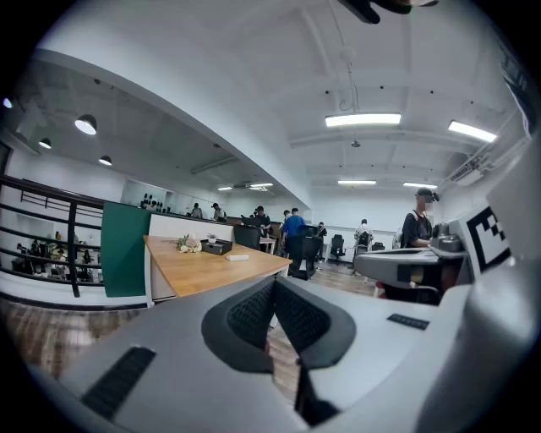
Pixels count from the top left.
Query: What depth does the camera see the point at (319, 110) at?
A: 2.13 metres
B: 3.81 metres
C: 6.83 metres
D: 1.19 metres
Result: A
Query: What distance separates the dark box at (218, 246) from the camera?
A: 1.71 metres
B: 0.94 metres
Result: B
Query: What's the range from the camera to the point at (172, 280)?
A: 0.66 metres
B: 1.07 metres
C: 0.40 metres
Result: C
